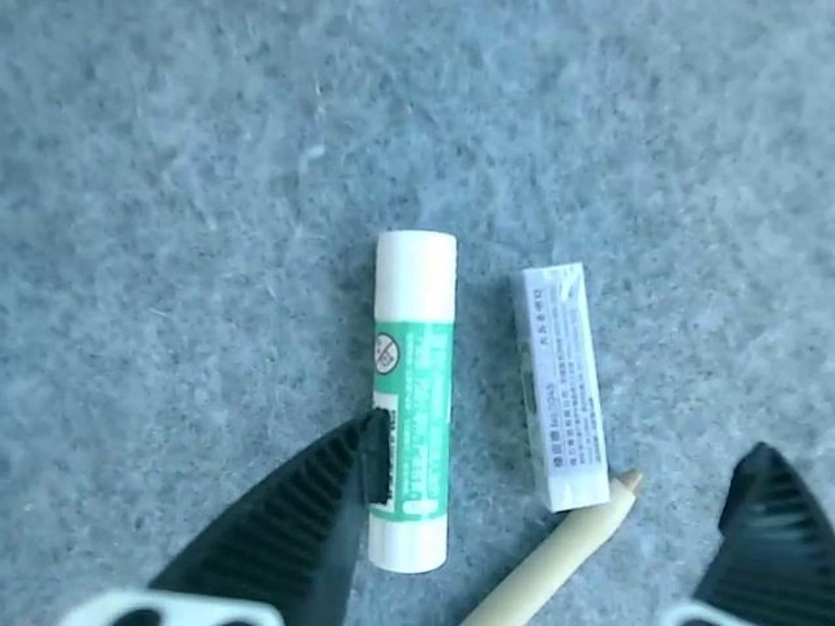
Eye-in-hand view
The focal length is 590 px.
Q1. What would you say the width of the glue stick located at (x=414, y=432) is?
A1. 0.8 in.

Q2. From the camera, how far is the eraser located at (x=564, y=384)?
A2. 5.6 in.

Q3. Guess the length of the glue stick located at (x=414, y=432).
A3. 3.2 in.

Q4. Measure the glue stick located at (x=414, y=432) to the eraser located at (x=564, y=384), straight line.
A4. 1.5 in.

